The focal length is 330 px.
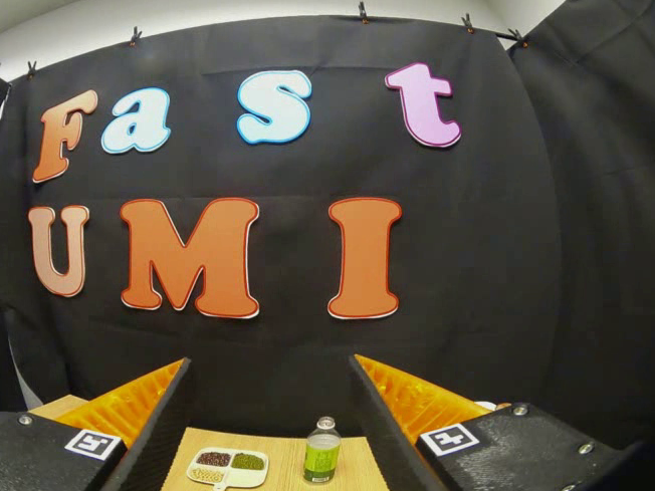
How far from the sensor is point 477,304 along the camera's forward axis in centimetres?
70.1

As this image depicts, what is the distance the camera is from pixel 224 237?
0.69 metres

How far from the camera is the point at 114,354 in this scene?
0.68 meters

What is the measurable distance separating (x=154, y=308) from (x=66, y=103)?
79.2 centimetres

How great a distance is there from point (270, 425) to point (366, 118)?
2.887 feet

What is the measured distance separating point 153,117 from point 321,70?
1.524ft

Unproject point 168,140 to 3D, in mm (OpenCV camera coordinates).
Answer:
(-389, -296, 683)

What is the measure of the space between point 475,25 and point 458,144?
595mm

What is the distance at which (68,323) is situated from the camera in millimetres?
670

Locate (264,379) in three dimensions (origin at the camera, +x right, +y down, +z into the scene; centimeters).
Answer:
(-13.3, 36.2, 68.9)

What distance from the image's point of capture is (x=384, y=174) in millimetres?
699

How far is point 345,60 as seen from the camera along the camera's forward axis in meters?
0.70

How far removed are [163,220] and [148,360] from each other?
42.0 cm

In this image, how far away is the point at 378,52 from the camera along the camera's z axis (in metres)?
0.70

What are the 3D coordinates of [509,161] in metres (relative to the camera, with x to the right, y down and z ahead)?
(0.485, -0.227, 0.710)

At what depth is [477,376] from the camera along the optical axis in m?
0.69

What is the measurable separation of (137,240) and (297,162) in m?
0.45

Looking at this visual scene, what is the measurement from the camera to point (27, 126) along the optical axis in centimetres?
65.0
